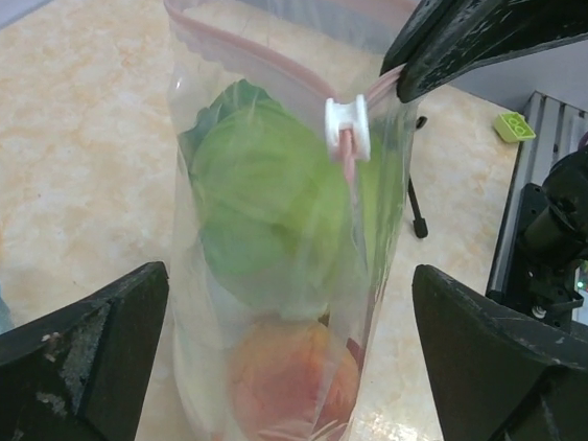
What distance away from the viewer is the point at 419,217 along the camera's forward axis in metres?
0.508

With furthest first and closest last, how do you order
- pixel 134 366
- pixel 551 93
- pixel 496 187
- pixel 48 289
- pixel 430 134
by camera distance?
1. pixel 551 93
2. pixel 430 134
3. pixel 496 187
4. pixel 48 289
5. pixel 134 366

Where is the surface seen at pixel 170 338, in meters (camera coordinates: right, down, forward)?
(-0.110, 0.104, 0.399)

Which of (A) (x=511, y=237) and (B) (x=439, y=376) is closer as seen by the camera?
(B) (x=439, y=376)

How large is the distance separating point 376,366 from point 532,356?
1.168ft

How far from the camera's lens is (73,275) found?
0.418m

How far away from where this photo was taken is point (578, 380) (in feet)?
0.212

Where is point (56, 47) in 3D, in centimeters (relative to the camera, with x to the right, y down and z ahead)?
(-32.4, -23.6, 60.4)

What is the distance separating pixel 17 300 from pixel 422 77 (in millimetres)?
406

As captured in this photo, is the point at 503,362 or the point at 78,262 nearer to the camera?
the point at 503,362

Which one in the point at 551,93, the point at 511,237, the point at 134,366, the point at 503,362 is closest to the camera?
the point at 503,362

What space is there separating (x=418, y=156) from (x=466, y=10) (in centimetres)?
48.3

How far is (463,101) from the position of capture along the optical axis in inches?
26.50

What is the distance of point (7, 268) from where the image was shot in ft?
1.351

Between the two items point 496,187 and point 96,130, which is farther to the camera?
point 496,187

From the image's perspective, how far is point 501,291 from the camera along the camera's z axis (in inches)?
18.88

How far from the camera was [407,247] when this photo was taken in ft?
1.635

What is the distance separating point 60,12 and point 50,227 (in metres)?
0.391

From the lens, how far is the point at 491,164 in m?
0.600

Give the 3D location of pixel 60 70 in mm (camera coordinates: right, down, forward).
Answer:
(-305, -195, 577)

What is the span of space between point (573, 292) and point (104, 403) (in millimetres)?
511

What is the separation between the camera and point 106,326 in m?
0.101

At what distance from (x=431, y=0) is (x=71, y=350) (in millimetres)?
123
